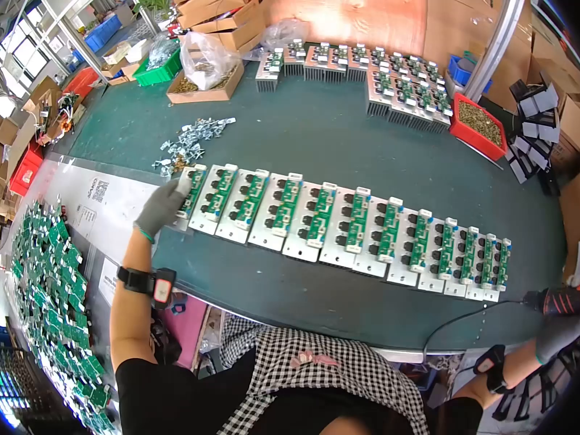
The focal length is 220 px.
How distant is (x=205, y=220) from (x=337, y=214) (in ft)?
0.752

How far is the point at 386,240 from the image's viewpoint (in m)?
0.336

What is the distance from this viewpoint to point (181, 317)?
0.755m

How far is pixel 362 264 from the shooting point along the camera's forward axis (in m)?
0.340

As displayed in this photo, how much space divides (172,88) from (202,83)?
0.173 meters

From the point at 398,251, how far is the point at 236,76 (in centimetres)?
58.3

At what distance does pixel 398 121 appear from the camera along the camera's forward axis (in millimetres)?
461

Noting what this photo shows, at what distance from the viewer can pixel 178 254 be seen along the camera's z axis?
41.6 centimetres

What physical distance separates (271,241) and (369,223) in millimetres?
164

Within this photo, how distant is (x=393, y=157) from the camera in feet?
1.448

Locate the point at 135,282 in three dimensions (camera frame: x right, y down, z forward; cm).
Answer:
(-23.3, 10.3, 27.1)

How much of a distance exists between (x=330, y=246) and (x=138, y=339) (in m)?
0.350

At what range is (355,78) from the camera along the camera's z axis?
1.716ft

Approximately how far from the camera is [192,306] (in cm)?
76.6

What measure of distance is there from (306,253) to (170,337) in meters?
0.754

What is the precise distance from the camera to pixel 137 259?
285 millimetres

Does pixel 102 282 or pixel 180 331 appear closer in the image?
pixel 102 282

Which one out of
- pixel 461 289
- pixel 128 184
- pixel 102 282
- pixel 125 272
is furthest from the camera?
pixel 128 184

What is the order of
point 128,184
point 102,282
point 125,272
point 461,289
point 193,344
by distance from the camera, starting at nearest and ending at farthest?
1. point 125,272
2. point 461,289
3. point 102,282
4. point 128,184
5. point 193,344

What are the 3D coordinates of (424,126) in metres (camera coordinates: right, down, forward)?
(0.336, -0.217, 0.443)

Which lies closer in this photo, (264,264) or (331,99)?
(264,264)

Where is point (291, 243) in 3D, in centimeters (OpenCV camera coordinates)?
(0.3, 4.2, 35.9)
